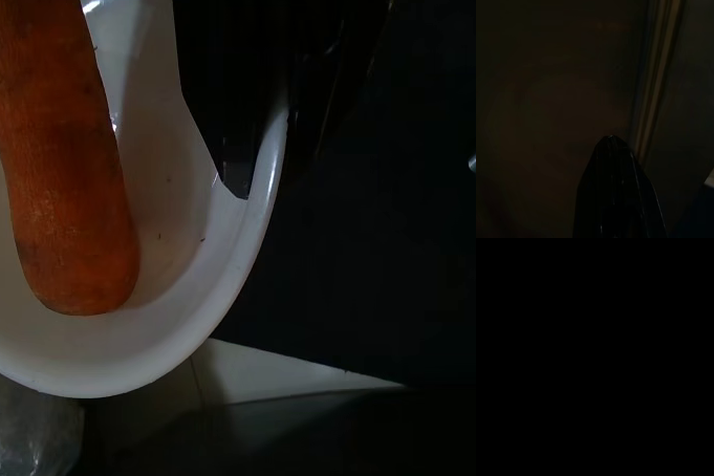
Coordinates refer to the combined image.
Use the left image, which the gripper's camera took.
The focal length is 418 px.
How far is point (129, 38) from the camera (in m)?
0.14
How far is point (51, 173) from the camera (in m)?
0.11
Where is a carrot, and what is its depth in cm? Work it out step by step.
Location: (55, 143)
Endpoints: (0, 157), (112, 128)
Size in pixels = √((112 - 0)² + (157 - 128)²) = 116 px
Physical size ≈ 3.0 cm
Depth = focal length × physical size / size in pixels = 418 × 3.0 / 116 = 10.8 cm
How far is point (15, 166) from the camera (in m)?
0.11
